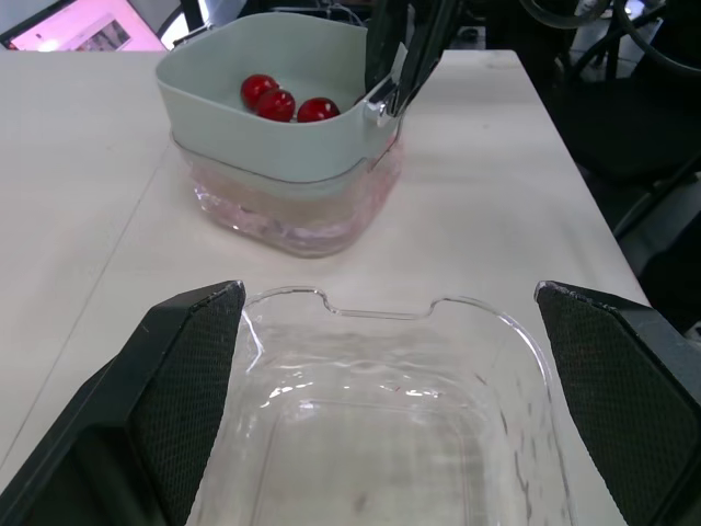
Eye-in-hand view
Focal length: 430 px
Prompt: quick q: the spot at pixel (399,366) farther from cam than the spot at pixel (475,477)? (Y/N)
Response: Y.

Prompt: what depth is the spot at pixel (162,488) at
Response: Approximately 0.061 meters.

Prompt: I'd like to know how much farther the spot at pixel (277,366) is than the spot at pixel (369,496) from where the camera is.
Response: Approximately 0.047 meters.

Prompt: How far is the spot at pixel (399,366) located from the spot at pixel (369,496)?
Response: Approximately 0.075 meters.

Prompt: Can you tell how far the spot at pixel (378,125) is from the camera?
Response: Approximately 0.255 meters.

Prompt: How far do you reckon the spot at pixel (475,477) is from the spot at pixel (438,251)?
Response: Approximately 0.156 meters.

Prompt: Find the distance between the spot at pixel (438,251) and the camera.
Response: Approximately 0.321 meters.

